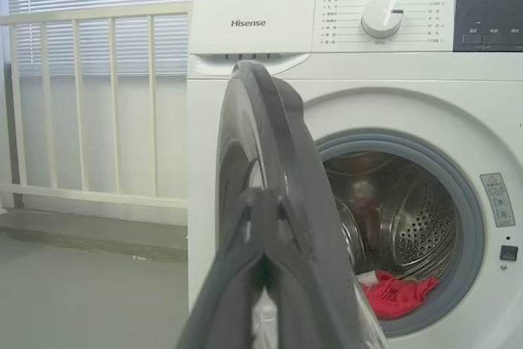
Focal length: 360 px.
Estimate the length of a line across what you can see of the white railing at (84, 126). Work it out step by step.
Real size: about 86.2 cm
Endpoints: (81, 9), (87, 200)
Apparent size = sqrt((87 - 81)^2 + (200 - 9)^2) = 191 px
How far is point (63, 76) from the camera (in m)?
1.633
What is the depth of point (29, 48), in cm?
164.7
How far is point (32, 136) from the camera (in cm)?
174.5
